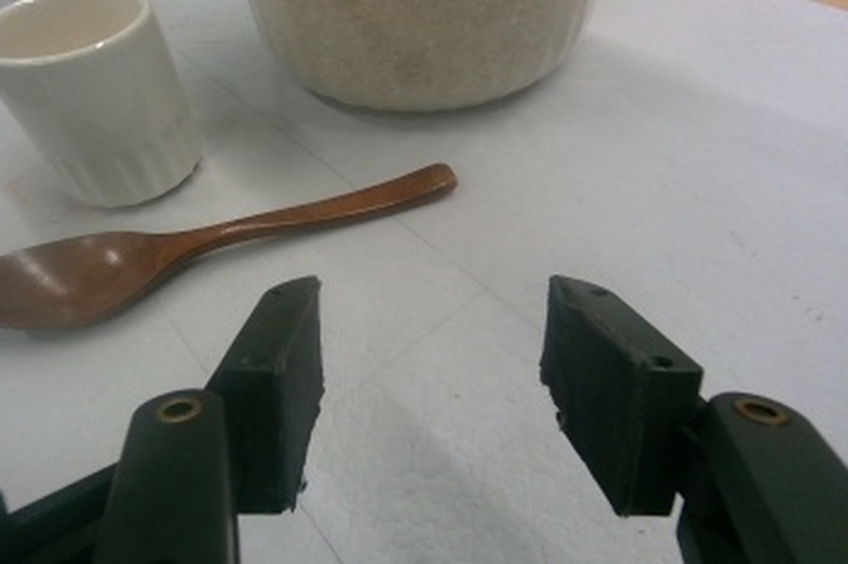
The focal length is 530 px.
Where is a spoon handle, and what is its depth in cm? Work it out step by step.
Pixel: (417, 186)
Edge pixels: (169, 253), (453, 177)
Size in pixels = sqrt((453 - 169)^2 + (253 - 177)^2) = 294 px
True size: about 11.5 cm
Depth = focal length * true size / size in pixels = 530 * 11.5 / 294 = 20.7 cm
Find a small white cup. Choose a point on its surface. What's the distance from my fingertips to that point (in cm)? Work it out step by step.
Where the fingertips would meet: at (428, 319), depth: about 11.2 cm
Small white cup: at (73, 56), depth: about 17.1 cm
Ahead = object depth - fingertip depth = 17.1 - 11.2 = 5.9 cm
Right of the fingertips: about -11.2 cm
Down from the fingertips: about -8.3 cm
Total distance = sqrt(ahead^2 + right^2 + down^2) = sqrt(5.9^2 + (-11.2)^2 + (-8.3)^2) = 15.1 cm
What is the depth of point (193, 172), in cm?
23.8
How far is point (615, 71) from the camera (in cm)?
27.2
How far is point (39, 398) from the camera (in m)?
0.169
